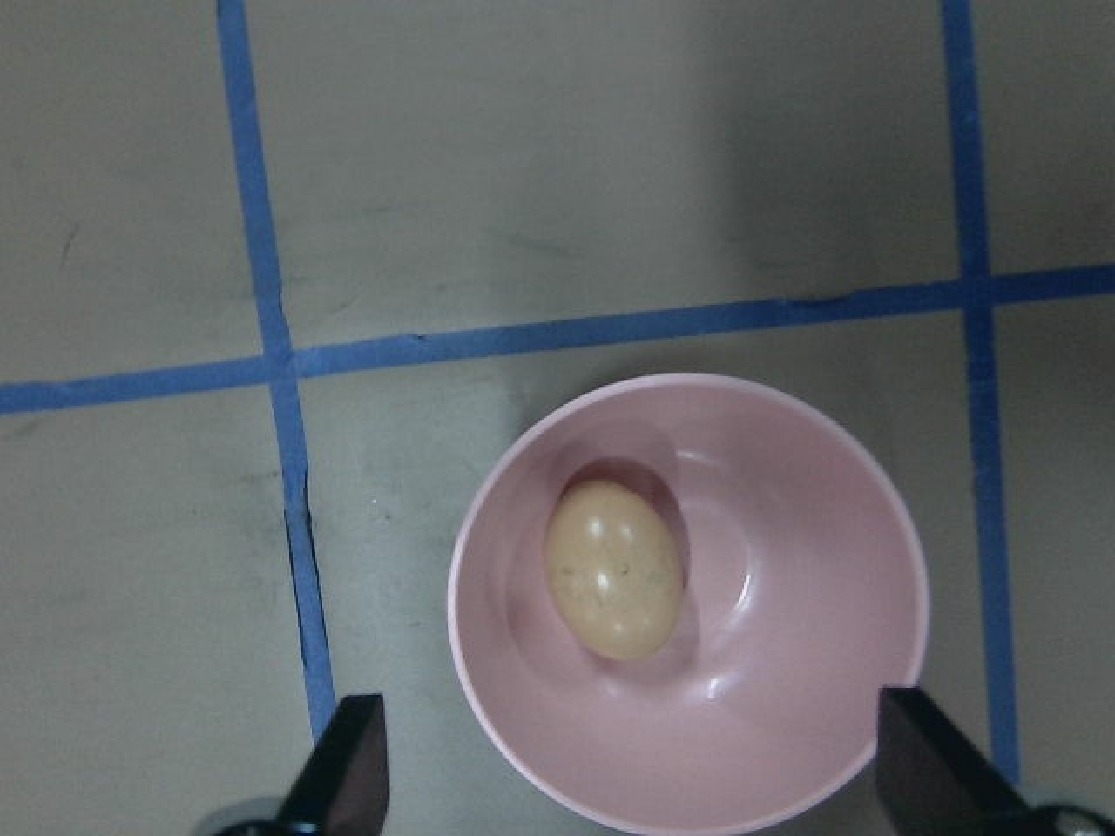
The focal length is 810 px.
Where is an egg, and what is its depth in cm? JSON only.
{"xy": [614, 565], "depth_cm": 24.4}
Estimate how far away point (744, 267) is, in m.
0.27
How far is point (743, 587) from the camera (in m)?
0.27
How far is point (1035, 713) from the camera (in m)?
0.28
